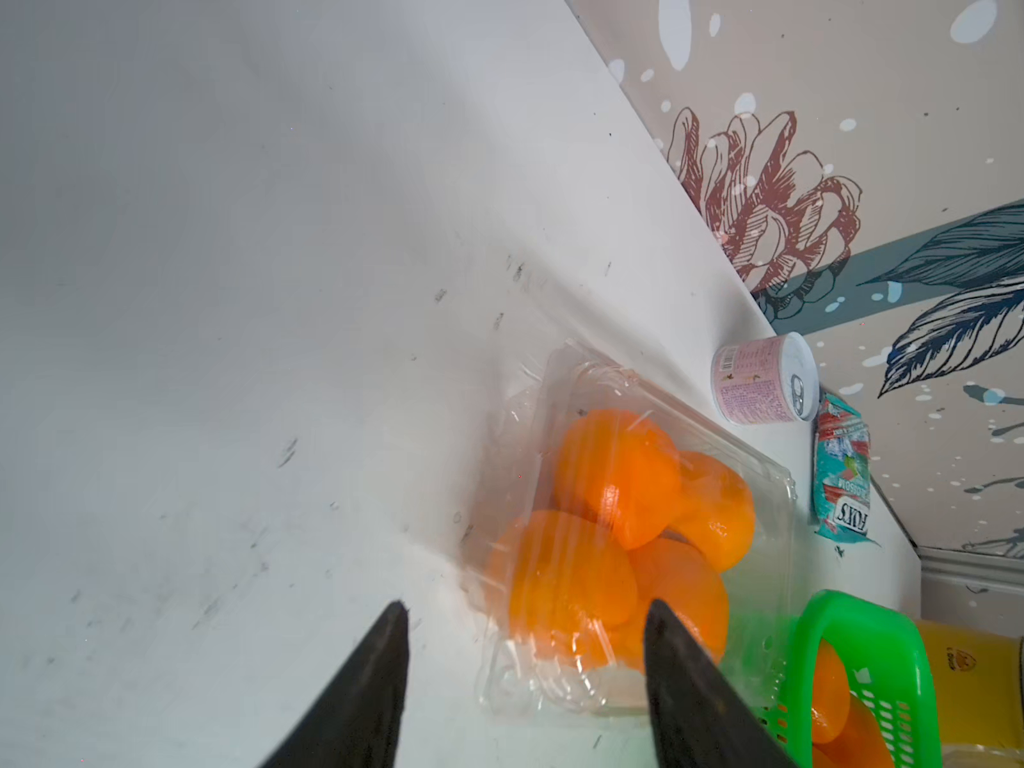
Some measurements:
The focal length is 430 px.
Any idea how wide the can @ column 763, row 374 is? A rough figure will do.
approximately 10 cm
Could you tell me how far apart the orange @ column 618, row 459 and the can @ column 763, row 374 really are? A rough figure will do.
approximately 22 cm
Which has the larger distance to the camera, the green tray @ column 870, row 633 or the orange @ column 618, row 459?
the green tray
